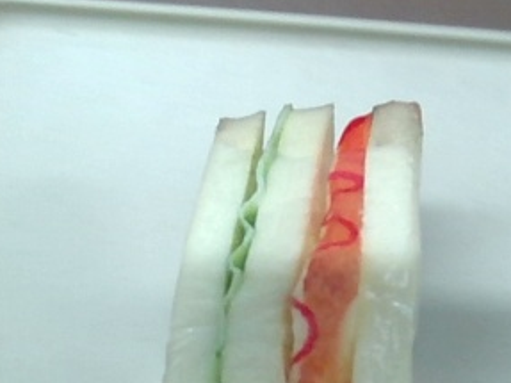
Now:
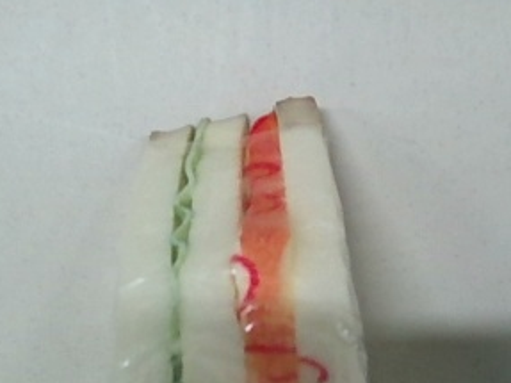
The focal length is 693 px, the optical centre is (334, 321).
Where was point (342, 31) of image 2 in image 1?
[444, 124]
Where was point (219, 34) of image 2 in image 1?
hidden
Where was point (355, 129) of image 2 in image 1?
[444, 188]
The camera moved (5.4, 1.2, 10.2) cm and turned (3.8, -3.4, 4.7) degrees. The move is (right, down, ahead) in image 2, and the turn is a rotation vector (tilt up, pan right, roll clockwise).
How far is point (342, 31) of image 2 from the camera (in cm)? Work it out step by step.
Same point in image 1: (444, 124)
Lens distortion: small
Corrected for the turn = (444, 124) rotated by (-3.8, 3.4, -4.7) degrees = (470, 161)
Parallax in y = 161 - 31 = 130 px
Pixels from centre = 161 - 321 = -160 px
Depth = (focal length · move down - pixels from centre · move ahead) / parallax = (693 · 1.2 - (-160) · 10.2) / 130 = (831.6 - (-1632)) / 130 = 2463.6 / 130 = 19.0 cm
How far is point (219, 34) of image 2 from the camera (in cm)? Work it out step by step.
Same point in image 1: hidden, so can't triangulate
Depth ≈ 18.7 cm
